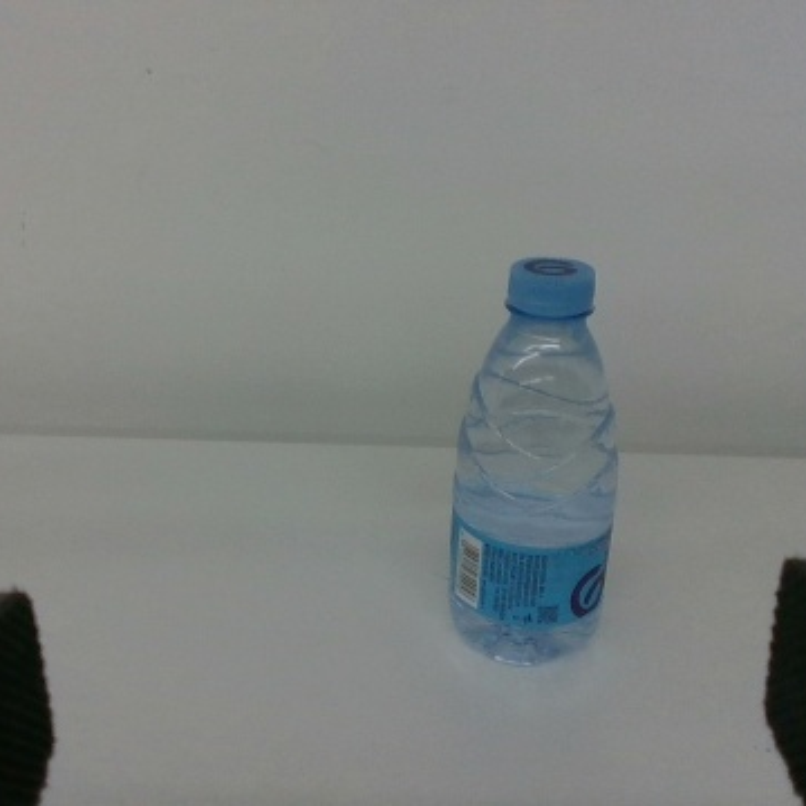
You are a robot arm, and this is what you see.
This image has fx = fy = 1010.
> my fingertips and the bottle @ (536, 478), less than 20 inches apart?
yes
